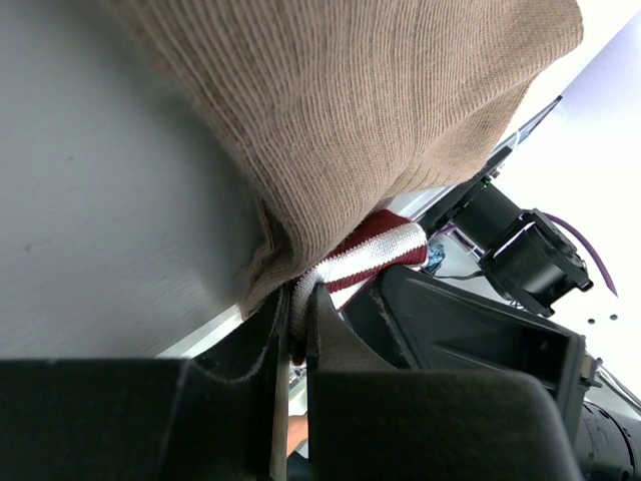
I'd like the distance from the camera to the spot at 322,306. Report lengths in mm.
around 114 mm

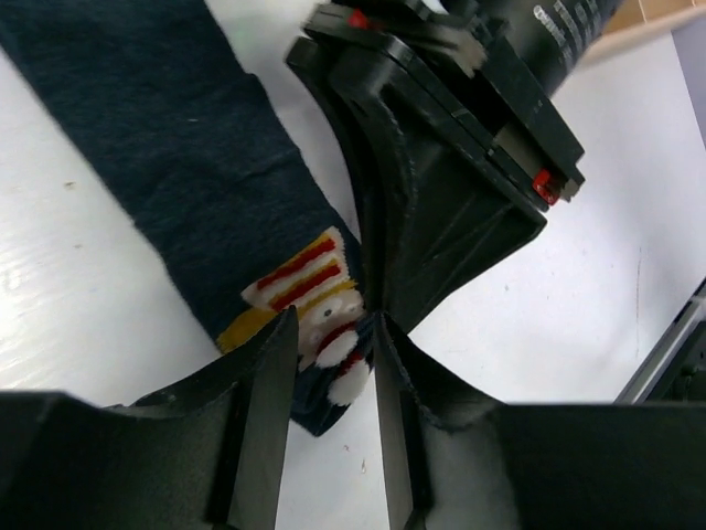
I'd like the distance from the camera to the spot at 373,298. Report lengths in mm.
around 189 mm

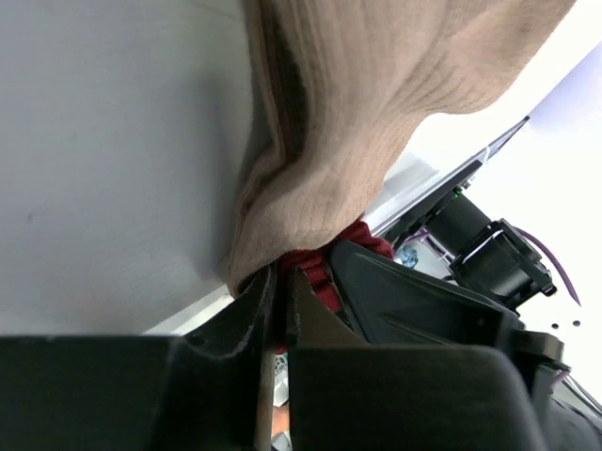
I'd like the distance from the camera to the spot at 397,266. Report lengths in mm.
around 160 mm

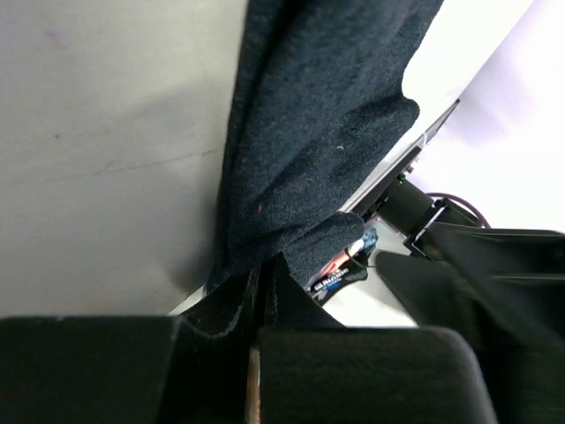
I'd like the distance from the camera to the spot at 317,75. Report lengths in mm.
around 81 mm

